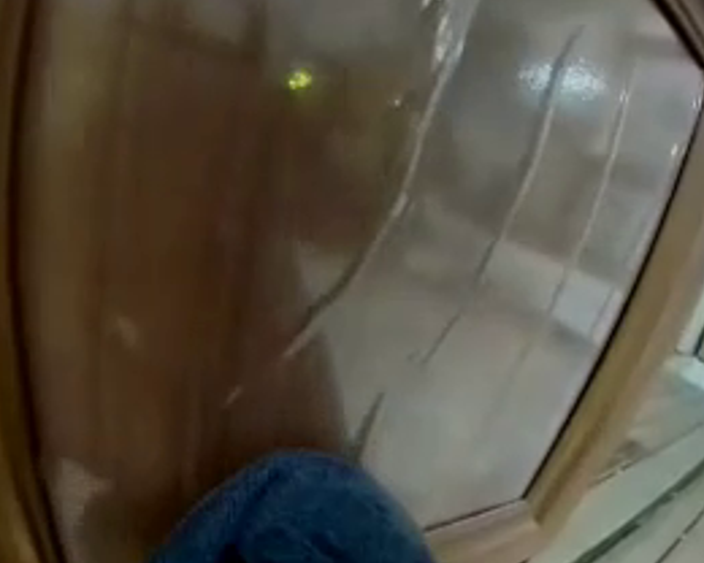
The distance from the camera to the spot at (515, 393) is 0.12 metres.
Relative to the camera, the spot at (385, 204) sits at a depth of 0.08 metres.
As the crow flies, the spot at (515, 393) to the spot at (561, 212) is 0.06 metres.
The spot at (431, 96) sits 0.07 metres from the camera.
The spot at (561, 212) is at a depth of 0.10 metres.
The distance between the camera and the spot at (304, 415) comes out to 0.08 metres.
